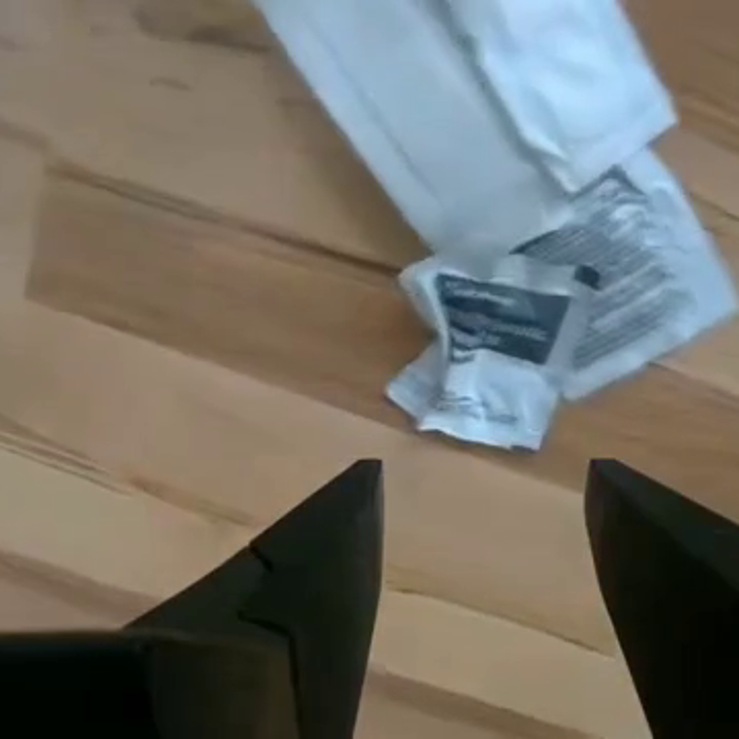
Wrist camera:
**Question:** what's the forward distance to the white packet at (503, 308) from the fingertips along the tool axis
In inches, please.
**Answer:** The white packet at (503, 308) lies ahead of the gripper tips, along the gripper axis, by 2.5 in.

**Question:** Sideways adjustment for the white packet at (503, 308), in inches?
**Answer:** The horizontal offset in the image from the tool tip to the white packet at (503, 308) is 0.3 in to the right.

